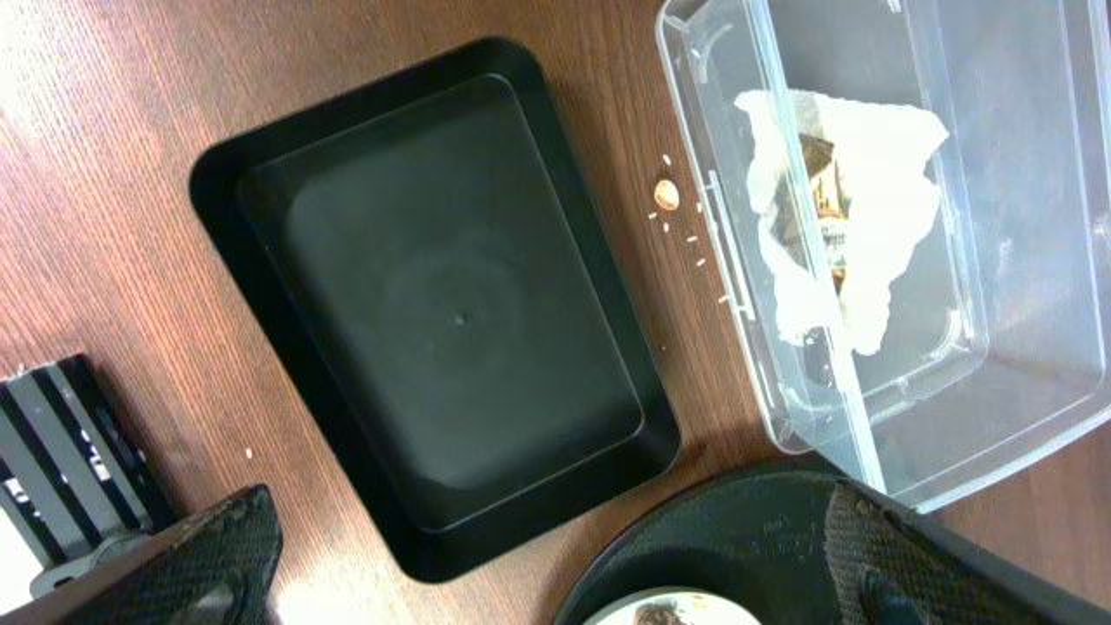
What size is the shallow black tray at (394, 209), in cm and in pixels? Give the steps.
Actual size ≈ 28.1 cm
Edge pixels: (350, 94), (526, 539)
Apparent size = sqrt((526 - 350)^2 + (539 - 94)^2) = 479 px
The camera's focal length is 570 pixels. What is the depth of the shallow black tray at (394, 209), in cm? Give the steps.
Depth = focal length * actual size / apparent size = 570 * 28.1 / 479 = 33.4 cm
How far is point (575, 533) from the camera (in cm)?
38.9
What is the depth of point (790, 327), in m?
0.358
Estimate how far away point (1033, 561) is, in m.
0.497
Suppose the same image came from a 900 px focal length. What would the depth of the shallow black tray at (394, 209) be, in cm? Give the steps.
Depth = focal length * actual size / apparent size = 900 * 28.1 / 479 = 52.8 cm
